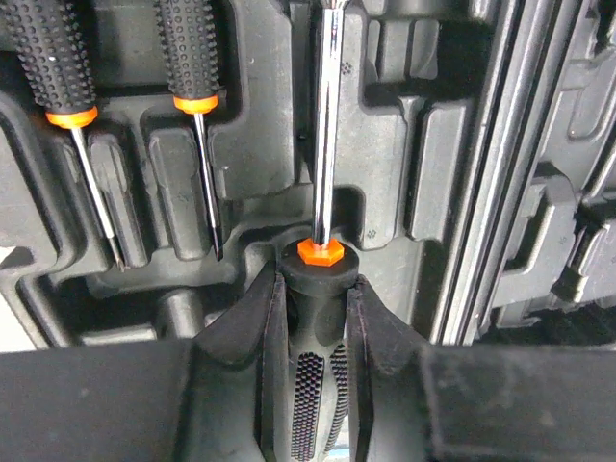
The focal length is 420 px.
The distance from the camera to pixel <345, 254> is 13.1 cm.
The distance separating the screwdriver seen at <325, 144> and pixel <454, 147> is roughly 4.5 cm.
Measured point to point, pixel <218, 232> and pixel <510, 266> are 12.2 cm apart.
Given pixel <562, 244> and the screwdriver seen at <325, 144>, the farther one from the lens is pixel <562, 244>.
The distance from the camera to pixel <218, 232> is 13.2 cm.
Measured in 3D, the distance from pixel <423, 137> to pixel <543, 81> is 3.8 cm.
Of pixel <510, 266> and pixel <543, 81>, the shallower in depth is pixel <543, 81>.
